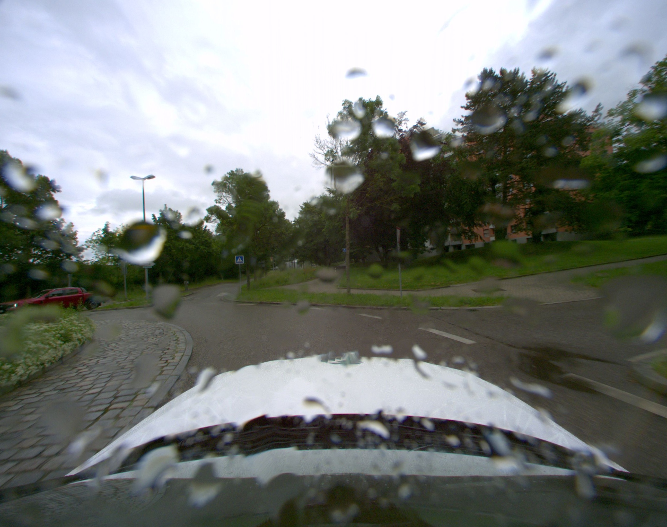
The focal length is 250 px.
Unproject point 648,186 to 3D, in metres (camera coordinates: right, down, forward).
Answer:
(14.04, -3.39, 11.28)

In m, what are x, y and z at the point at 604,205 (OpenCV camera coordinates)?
(13.43, -2.82, 12.59)

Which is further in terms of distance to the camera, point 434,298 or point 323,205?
point 323,205

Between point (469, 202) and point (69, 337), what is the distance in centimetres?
2649

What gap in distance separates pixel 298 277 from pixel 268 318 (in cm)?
1920

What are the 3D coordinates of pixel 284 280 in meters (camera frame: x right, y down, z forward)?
(-5.67, 1.96, 26.59)

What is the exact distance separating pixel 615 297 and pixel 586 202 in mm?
23318

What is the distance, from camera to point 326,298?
12064mm

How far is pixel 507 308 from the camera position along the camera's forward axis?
8096mm

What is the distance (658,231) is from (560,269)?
47689 millimetres

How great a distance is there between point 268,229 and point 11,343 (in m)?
18.9

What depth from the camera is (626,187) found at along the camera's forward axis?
12502 millimetres

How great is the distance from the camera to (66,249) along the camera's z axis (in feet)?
78.3

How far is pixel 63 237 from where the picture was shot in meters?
25.1

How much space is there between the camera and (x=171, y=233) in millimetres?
33064

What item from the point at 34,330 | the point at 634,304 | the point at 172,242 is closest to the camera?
the point at 34,330

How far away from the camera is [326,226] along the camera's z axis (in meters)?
42.7

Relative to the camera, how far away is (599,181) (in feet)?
43.0

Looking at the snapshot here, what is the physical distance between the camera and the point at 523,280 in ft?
43.1

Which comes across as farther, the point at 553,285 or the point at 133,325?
the point at 553,285

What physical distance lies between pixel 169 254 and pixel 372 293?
31473 millimetres

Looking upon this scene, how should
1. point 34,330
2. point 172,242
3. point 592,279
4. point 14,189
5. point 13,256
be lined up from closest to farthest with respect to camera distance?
point 34,330
point 592,279
point 14,189
point 13,256
point 172,242

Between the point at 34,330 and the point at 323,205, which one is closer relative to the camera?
the point at 34,330
